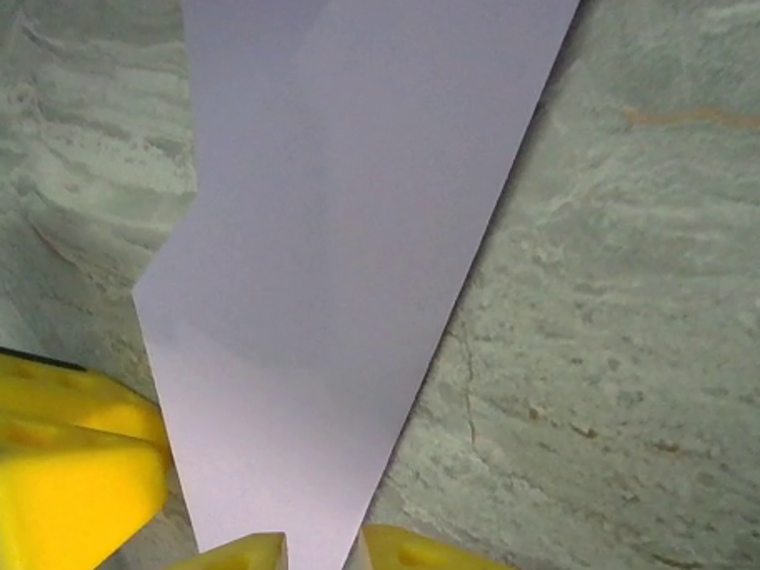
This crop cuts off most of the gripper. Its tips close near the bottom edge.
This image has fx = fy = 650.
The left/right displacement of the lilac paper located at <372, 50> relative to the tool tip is 0.8 centimeters to the right.
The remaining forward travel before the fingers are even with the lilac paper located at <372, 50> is 4.4 centimeters.
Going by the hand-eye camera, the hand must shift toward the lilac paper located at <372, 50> up.
